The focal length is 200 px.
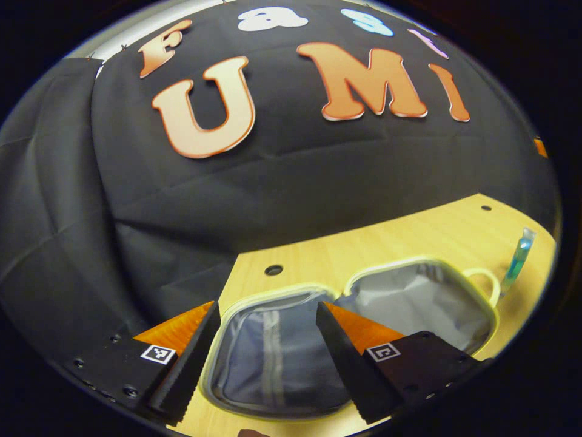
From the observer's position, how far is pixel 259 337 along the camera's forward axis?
0.29 m

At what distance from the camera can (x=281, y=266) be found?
59.5 centimetres

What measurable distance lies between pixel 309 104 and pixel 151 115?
51.3cm

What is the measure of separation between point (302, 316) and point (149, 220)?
616 millimetres

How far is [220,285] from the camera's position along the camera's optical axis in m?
0.66

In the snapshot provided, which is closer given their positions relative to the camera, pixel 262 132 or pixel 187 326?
pixel 187 326

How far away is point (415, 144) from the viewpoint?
0.52 metres

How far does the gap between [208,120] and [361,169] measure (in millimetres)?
481

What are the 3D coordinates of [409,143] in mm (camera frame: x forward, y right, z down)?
(518, 407, -281)

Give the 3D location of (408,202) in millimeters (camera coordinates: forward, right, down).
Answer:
(626, 439, -68)

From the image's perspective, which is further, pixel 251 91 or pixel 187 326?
pixel 251 91

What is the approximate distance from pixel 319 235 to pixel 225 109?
0.55 meters

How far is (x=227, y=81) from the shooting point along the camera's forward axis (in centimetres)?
39.8

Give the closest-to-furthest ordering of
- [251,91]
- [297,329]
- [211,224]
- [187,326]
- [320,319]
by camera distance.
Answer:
[187,326] < [320,319] < [297,329] < [251,91] < [211,224]

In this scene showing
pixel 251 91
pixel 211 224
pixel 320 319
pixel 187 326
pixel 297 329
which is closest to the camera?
pixel 187 326

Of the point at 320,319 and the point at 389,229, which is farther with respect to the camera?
the point at 389,229

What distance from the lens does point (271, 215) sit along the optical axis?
2.031 ft

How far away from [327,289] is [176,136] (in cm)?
61.9

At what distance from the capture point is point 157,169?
1.683 feet

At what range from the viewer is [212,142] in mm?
481

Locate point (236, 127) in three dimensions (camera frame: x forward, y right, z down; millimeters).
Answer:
(465, -141, -285)

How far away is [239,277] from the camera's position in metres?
0.57

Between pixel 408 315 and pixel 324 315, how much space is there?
0.985 feet
